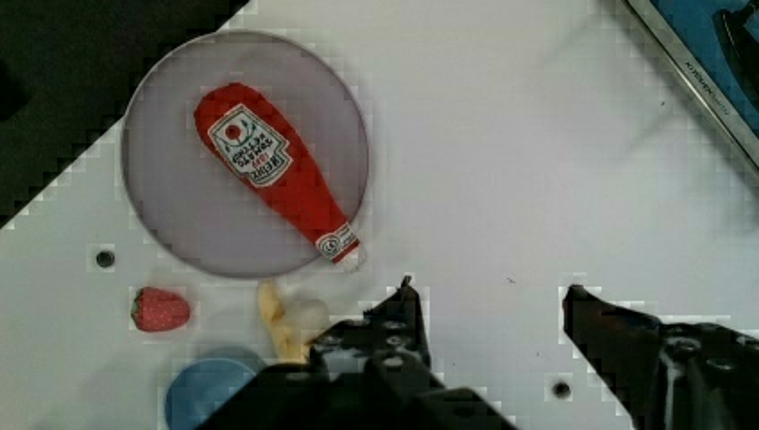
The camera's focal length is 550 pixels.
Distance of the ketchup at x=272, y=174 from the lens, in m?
0.519 m.
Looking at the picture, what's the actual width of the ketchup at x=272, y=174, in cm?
6.1 cm.
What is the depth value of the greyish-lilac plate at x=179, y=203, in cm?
54.4 cm.
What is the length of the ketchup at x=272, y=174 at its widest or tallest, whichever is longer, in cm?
20.7 cm.
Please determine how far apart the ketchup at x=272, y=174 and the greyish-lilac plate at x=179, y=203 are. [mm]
103 mm.
